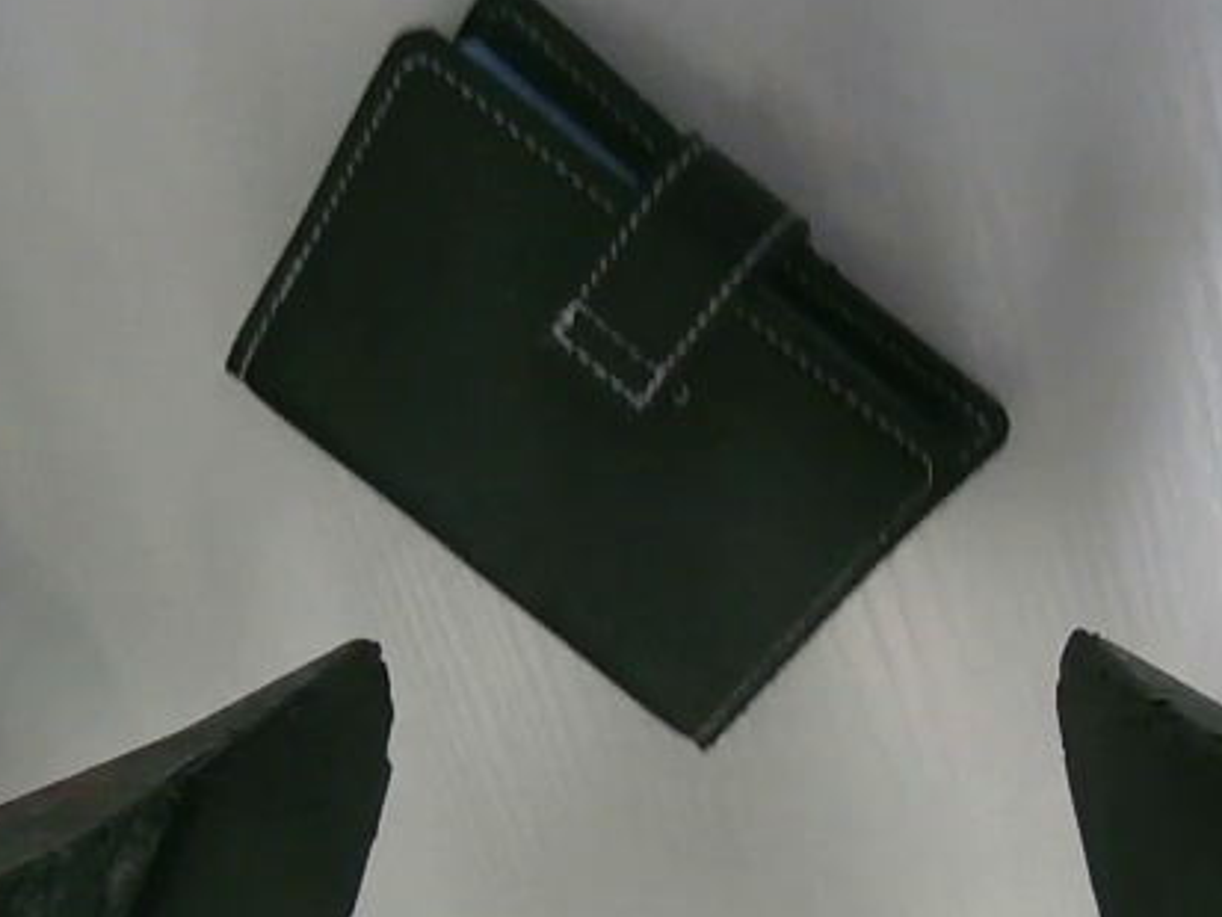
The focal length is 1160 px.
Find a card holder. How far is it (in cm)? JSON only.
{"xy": [542, 317], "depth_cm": 17.7}
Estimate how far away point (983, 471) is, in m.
0.184
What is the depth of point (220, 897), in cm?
9.7
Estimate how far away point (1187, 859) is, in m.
0.106
